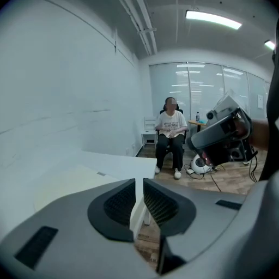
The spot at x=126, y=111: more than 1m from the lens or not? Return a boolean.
true

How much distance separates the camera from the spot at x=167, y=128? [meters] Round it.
That's 1.3m.

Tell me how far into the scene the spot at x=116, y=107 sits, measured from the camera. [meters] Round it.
1.1m from the camera.

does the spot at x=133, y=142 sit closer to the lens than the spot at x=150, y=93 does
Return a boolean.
true

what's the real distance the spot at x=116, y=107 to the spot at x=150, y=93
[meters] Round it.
That's roughly 1.4m.

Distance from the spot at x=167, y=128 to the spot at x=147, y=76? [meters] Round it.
Somewhere around 1.7m.

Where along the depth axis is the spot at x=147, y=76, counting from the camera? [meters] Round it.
Maybe 1.9m.

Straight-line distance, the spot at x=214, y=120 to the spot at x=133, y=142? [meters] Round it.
Around 1.5m, point to point.

